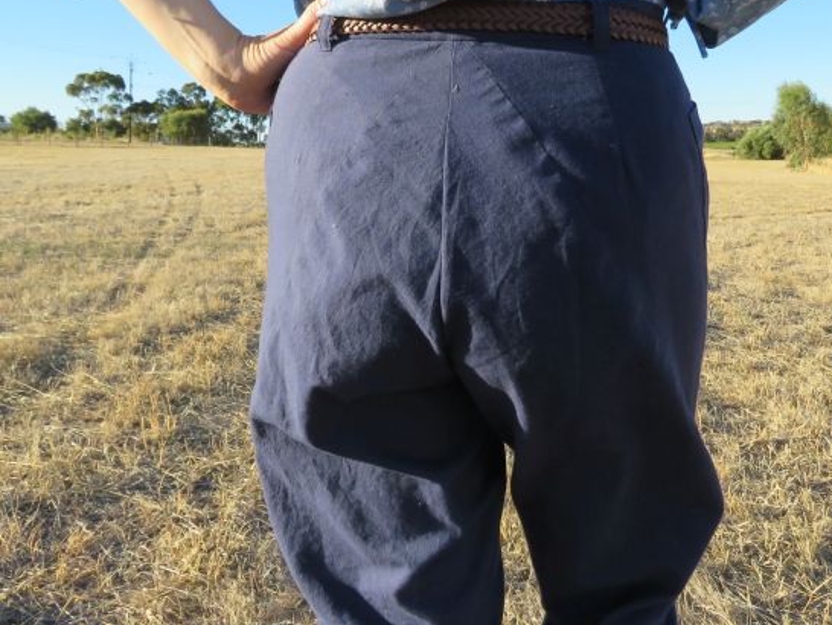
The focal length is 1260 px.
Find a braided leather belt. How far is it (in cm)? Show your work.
Pixel: (517, 20)
Endpoints: (319, 20), (660, 20)
Span in pixels = 660 - 319 = 341 px
Actual span ~ 32.0 cm
Depth = focal length * actual span / span in pixels = 1260 * 32.0 / 341 = 118.2 cm
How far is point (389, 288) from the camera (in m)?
1.157
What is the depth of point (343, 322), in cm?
117.1
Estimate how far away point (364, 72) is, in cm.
118.9
